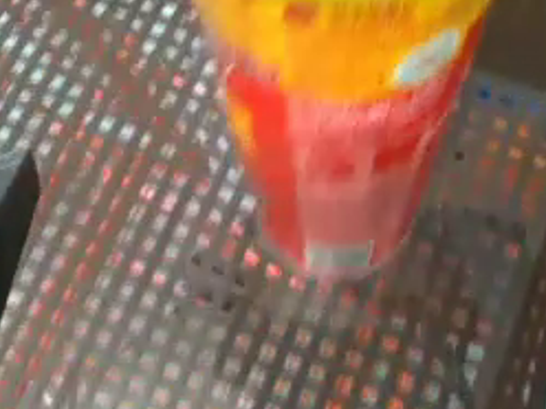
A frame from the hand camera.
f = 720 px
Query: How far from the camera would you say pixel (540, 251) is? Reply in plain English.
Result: From the look of it, pixel (540, 251) is 30.3 centimeters from the camera.
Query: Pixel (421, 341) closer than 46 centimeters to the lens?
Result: yes
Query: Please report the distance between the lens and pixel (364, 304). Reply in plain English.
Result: The distance between the lens and pixel (364, 304) is 30.5 centimeters.
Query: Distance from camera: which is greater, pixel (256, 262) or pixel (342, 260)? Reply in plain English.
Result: Measured from the camera, the farther of pixel (256, 262) and pixel (342, 260) is pixel (256, 262).
